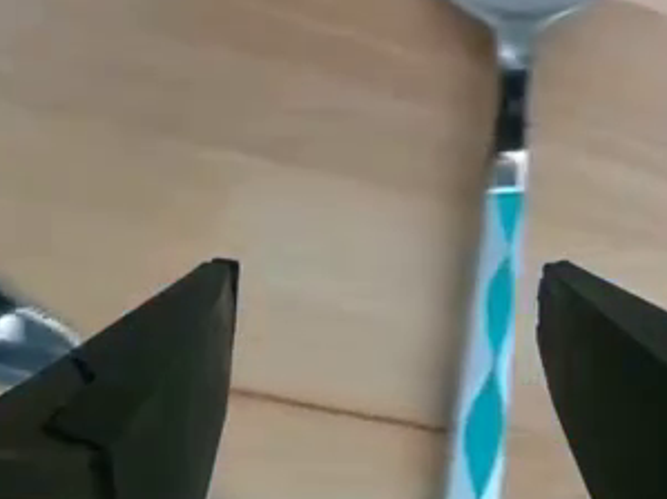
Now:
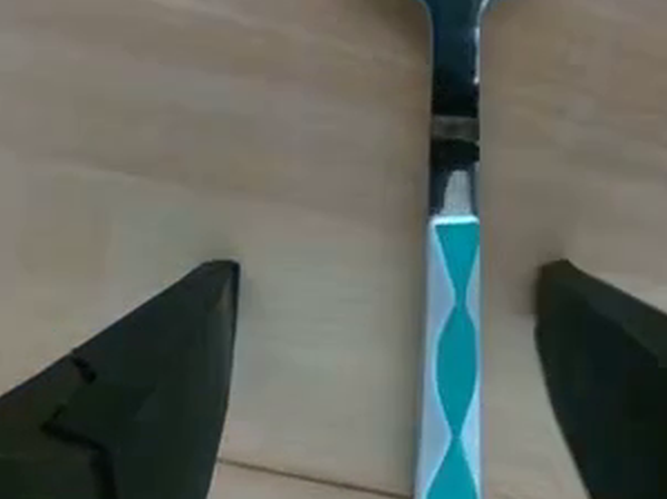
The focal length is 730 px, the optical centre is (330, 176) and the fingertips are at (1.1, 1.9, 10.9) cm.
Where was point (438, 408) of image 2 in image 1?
[482, 343]
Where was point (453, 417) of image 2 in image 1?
[493, 349]
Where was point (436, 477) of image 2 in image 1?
[473, 405]
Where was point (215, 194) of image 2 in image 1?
[313, 174]
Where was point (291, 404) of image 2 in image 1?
[345, 347]
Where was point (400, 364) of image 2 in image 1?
[446, 311]
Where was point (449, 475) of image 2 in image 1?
[484, 402]
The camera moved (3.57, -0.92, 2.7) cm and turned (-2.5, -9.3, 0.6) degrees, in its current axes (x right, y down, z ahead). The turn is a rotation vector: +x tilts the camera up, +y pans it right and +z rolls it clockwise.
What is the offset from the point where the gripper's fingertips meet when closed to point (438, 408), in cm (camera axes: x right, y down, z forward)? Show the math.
Match in image 1: (482, 343)
Lens distortion: small
With the camera's turn undone = (482, 343) rotated by (2.5, 9.3, -0.6) degrees = (611, 315)
Shift in x = 611 − 438 = 173 px
Pixels from centre = 611 − 330 = 281 px
Depth = (focal length × move right − pixels from centre × move ahead) / shift = (730 × 3.57 − 281 × 2.7) / 173 = (2606.1 − 758.7) / 173 = 1847.4 / 173 = 10.7 cm
Right of the camera = (x − centre x) × depth / focal length = (438 − 330) × 10.7 / 730 = 1.6 cm
Down from the camera = (y − centre y) × depth / focal length = (408 − 176) × 10.7 / 730 = 3.4 cm
From the fingertips = (right, down, depth) − fingertips = (1.6, 3.4, 10.7) − (1.1, 1.9, 10.9) = (0.5, 1.5, -0.2) cm
Would closing now pinch that exact spot? maybe
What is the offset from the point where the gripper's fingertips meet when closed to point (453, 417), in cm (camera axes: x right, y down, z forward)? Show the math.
Match in image 1: (493, 349)
Lens distortion: small
With the camera's turn undone = (493, 349) rotated by (2.5, 9.3, -0.6) degrees = (623, 321)
Shift in x = 623 − 453 = 170 px
Pixels from centre = 623 − 330 = 293 px
Depth = (focal length × move right − pixels from centre × move ahead) / shift = (730 × 3.57 − 293 × 2.7) / 170 = (2606.1 − 791.1) / 170 = 1815 / 170 = 10.7 cm
Right of the camera = (x − centre x) × depth / focal length = (453 − 330) × 10.7 / 730 = 1.8 cm
Down from the camera = (y − centre y) × depth / focal length = (417 − 176) × 10.7 / 730 = 3.5 cm
From the fingertips = (right, down, depth) − fingertips = (1.8, 3.5, 10.7) − (1.1, 1.9, 10.9) = (0.7, 1.6, -0.2) cm
Would closing now pinch that exact spot? maybe
